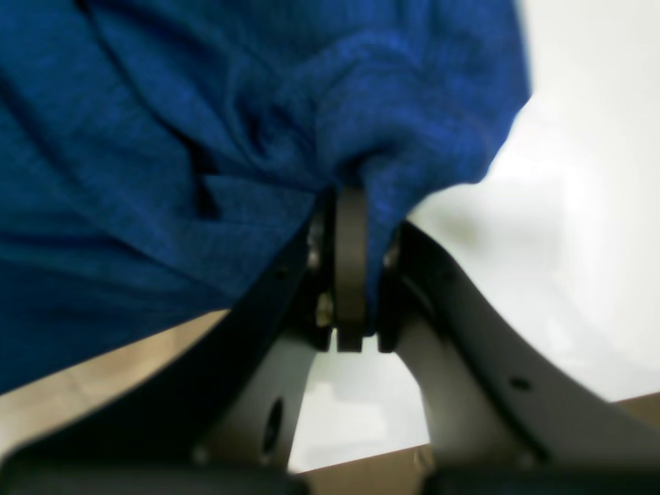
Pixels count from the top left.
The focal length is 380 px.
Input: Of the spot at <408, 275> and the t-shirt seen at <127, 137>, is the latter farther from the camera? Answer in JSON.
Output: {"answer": true}
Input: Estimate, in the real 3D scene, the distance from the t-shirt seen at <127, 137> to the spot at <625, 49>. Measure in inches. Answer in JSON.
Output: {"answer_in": 6.1}
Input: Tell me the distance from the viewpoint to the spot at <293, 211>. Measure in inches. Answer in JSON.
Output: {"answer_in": 5.0}
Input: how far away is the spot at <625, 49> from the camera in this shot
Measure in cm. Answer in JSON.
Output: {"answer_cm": 10.3}
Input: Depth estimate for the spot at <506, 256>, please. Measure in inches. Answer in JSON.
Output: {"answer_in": 5.0}
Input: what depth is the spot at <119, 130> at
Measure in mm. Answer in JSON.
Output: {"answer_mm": 126}
